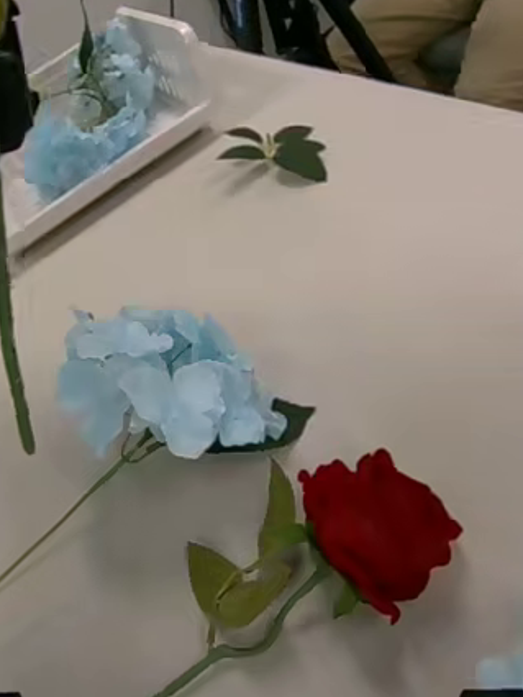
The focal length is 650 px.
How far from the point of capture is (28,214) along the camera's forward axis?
2.857 ft

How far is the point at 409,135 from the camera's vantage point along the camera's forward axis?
0.662 m

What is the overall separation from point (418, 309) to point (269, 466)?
16.4 cm

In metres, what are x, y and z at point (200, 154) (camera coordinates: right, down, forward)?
(-0.076, -0.239, 0.812)

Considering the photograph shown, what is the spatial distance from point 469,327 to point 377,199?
0.194 meters

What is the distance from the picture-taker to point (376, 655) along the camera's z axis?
32.7cm

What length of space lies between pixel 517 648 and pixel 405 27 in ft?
4.824

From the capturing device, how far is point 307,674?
332 millimetres

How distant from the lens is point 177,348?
0.444 metres

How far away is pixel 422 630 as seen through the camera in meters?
0.328

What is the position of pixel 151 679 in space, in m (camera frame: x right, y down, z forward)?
(-0.064, 0.193, 0.360)

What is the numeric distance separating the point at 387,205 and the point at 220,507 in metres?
0.318

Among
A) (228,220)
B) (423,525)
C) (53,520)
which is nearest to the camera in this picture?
(423,525)

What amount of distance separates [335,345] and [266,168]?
0.307m

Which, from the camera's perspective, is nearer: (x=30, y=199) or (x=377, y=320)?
(x=377, y=320)

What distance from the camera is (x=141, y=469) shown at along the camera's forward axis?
0.479m

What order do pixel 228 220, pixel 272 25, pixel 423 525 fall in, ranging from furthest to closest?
pixel 272 25 > pixel 228 220 > pixel 423 525

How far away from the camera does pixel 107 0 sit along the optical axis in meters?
2.324

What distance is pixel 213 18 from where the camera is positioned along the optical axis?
2.562 meters

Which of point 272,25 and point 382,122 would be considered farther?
point 272,25

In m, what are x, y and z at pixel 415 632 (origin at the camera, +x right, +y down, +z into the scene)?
(0.080, 0.147, 0.328)

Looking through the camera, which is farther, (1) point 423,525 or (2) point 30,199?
(2) point 30,199

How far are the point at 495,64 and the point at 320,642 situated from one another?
1275 millimetres
